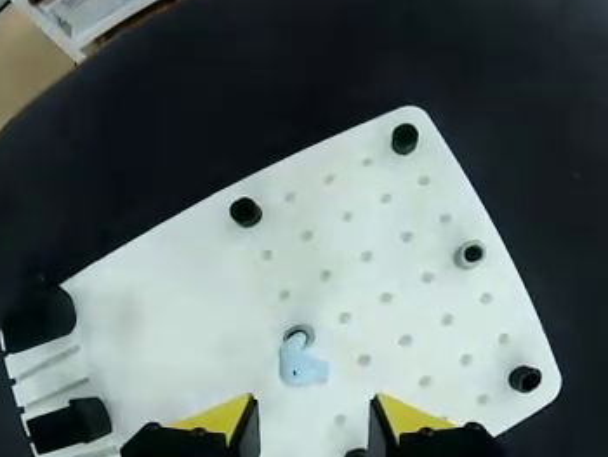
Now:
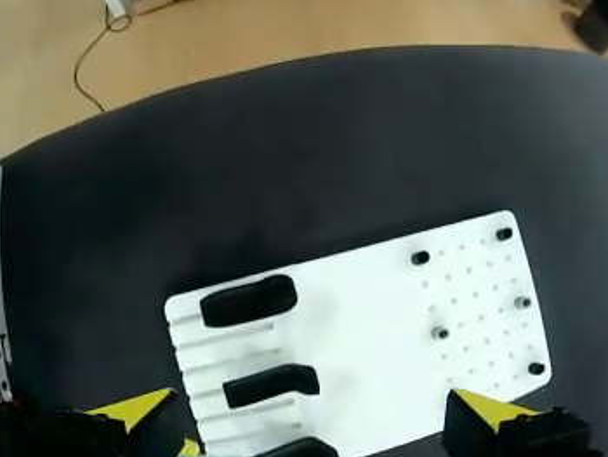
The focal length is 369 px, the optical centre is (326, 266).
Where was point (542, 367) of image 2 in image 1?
[538, 374]
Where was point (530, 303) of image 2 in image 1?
[485, 253]
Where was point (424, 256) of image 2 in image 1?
[250, 206]
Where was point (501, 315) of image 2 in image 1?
[429, 286]
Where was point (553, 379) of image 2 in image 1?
[563, 391]
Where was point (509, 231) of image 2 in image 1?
[413, 131]
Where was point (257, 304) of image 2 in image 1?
[33, 319]
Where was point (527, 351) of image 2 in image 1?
[500, 349]
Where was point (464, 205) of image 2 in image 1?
[335, 118]
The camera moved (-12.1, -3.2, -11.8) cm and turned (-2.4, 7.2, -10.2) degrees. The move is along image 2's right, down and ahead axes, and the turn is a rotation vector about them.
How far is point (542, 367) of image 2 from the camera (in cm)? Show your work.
In image 1: (538, 374)
Lens distortion: too large to triangulate
Depth by eye ~ 26.5 cm
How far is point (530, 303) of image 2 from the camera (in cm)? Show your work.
In image 1: (485, 253)
Lens distortion: too large to triangulate
Depth by eye ~ 27.0 cm
